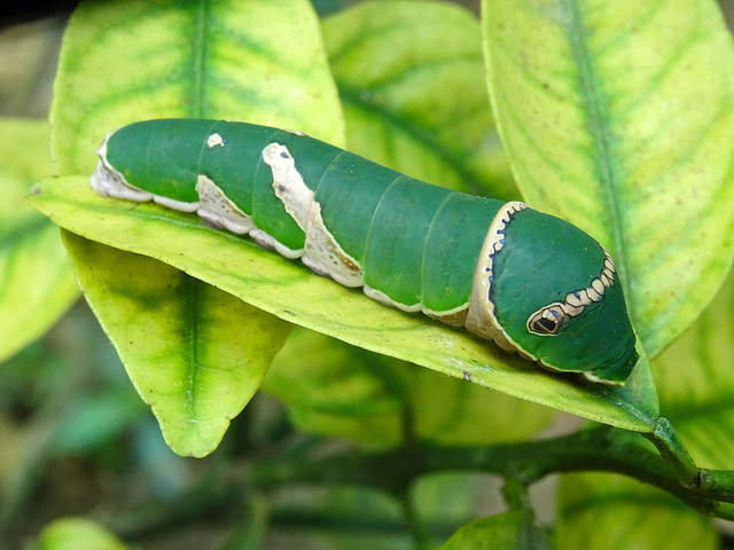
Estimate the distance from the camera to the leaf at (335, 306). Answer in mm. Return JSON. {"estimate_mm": 86}
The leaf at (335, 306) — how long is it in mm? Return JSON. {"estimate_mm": 52}
